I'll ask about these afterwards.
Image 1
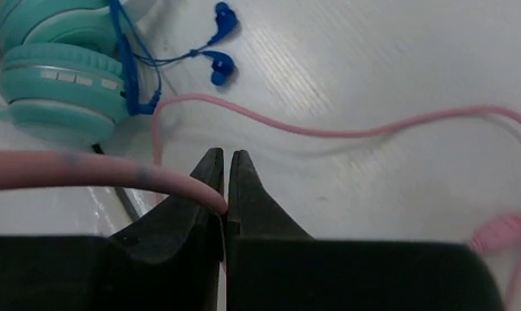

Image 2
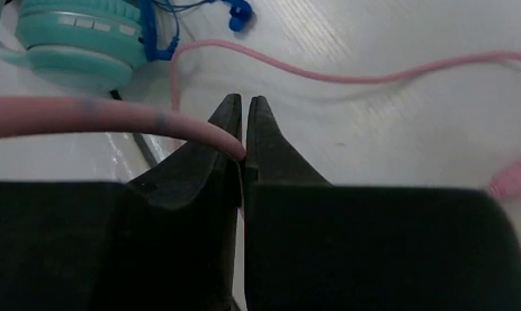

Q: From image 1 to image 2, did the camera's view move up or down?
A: Down
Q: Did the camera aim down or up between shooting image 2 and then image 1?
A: Up
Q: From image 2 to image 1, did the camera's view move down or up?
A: Up
